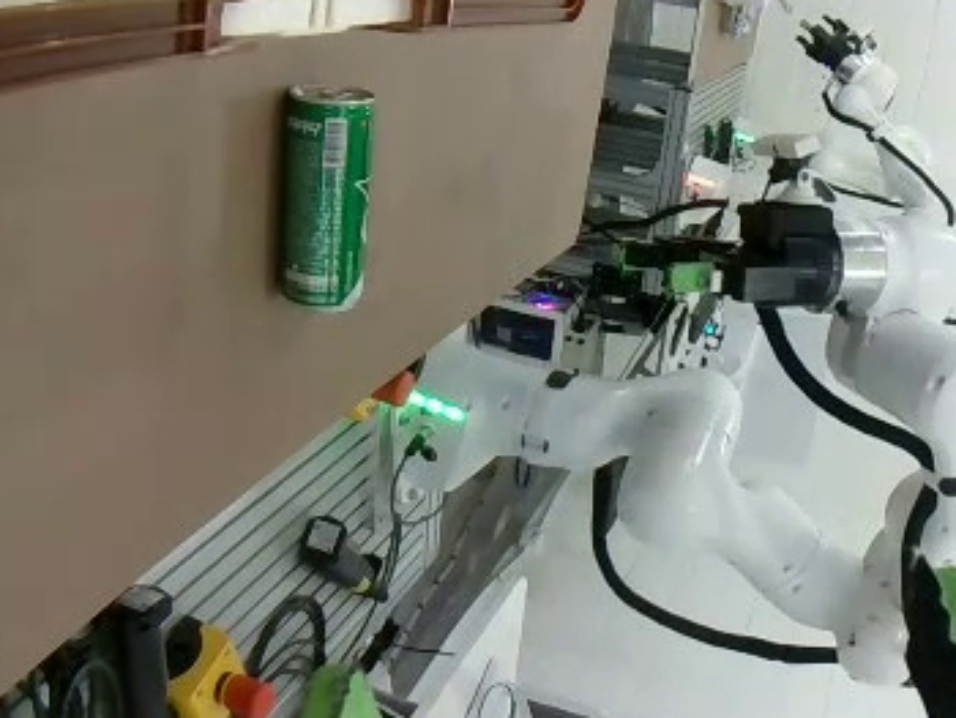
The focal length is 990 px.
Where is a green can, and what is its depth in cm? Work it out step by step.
Location: (323, 195)
Endpoints: (279, 197), (366, 201)
Size in the image = √((366 - 279)² + (201 - 197)²) = 87 px
Physical size ≈ 5.4 cm
Depth = focal length × physical size / size in the image = 990 × 5.4 / 87 = 61.4 cm
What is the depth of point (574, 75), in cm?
105.0
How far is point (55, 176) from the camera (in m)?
0.390
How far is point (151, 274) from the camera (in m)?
0.476
